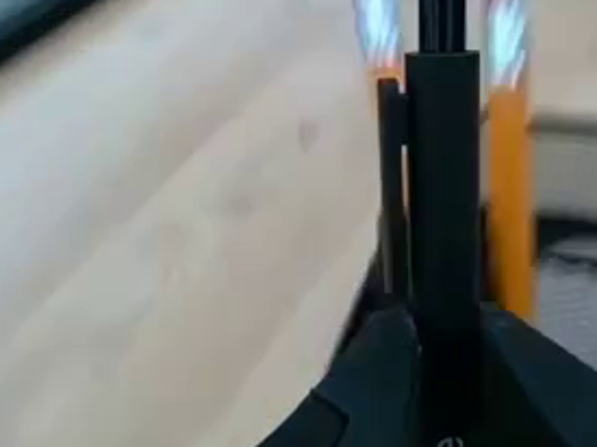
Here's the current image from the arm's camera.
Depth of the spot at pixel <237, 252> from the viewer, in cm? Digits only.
29.1

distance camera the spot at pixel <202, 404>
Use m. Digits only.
0.243

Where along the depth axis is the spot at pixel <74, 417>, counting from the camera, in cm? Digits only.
25.0

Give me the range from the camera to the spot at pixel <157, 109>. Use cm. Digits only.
37.6

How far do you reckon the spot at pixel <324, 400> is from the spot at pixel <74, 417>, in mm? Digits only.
197

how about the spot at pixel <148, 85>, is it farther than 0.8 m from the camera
No.

